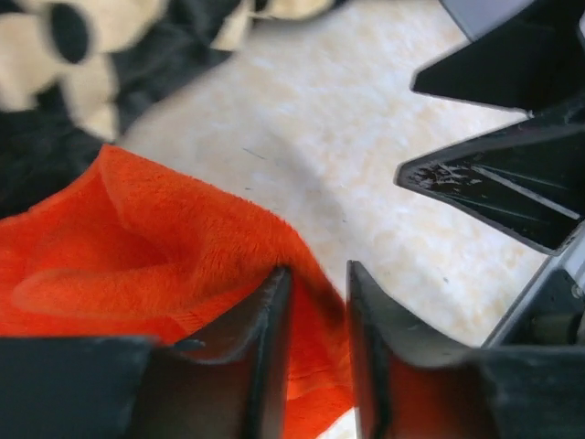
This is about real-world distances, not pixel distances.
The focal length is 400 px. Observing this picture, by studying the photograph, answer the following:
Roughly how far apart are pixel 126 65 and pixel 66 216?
0.141 meters

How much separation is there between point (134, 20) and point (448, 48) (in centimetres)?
42.6

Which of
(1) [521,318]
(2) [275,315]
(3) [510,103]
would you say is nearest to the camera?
(2) [275,315]

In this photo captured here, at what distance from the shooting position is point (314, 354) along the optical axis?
0.150 m

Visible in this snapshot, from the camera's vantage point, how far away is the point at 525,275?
48.3cm

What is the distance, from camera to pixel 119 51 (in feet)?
0.907

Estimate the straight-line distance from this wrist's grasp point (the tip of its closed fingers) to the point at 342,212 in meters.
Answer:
0.286

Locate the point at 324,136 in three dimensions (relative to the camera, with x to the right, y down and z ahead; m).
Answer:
(0.037, -0.093, 0.445)

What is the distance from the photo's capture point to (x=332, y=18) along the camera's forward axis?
0.486m

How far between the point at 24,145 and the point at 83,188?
0.331ft

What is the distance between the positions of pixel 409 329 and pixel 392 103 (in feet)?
1.458

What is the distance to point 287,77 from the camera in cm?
44.9

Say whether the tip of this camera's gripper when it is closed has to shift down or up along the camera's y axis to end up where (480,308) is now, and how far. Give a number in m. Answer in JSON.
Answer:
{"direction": "down", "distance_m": 0.087}

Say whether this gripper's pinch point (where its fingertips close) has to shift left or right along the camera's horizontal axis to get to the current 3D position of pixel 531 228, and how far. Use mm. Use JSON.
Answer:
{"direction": "right", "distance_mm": 96}

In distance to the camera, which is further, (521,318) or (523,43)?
(521,318)

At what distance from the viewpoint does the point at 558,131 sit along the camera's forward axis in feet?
0.445

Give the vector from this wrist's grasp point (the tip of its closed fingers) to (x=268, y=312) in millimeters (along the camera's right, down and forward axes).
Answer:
(-16, 3, -53)

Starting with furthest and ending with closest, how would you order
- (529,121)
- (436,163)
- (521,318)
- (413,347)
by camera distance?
(521,318)
(436,163)
(529,121)
(413,347)

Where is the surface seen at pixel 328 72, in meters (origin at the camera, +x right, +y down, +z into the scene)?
(0.043, -0.174, 0.466)

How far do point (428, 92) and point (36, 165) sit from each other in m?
0.268

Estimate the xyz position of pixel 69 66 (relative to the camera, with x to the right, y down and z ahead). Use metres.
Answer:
(-0.140, -0.097, 0.257)

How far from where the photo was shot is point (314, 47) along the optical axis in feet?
1.536

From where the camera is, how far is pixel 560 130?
135 millimetres

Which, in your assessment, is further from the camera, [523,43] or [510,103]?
[510,103]

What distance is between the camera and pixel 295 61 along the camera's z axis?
45.7cm

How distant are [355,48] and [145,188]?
39.8 centimetres

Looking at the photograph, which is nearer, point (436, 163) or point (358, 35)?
point (436, 163)
